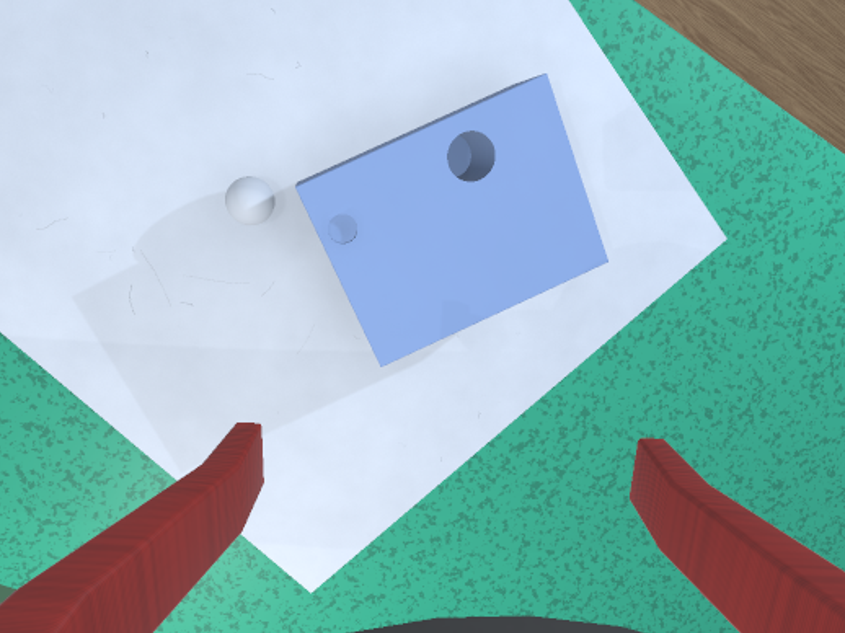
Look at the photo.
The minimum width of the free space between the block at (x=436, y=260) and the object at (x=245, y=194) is 0.6 inches.
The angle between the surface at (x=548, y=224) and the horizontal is 0 deg.
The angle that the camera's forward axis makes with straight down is 19 deg.
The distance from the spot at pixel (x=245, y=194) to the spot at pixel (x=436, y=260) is 4.7 inches.
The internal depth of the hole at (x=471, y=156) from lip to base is 2.1 inches.
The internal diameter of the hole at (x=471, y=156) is 1.1 inches.
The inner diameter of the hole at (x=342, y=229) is 0.7 inches.
